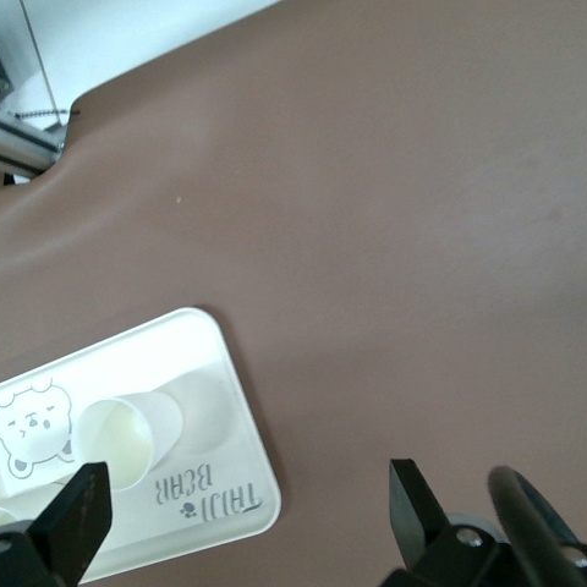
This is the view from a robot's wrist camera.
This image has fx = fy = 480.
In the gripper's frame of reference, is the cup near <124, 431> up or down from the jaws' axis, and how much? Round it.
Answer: Down 4in
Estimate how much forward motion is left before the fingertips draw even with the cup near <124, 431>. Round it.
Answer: 11in
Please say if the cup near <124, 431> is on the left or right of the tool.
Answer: Left
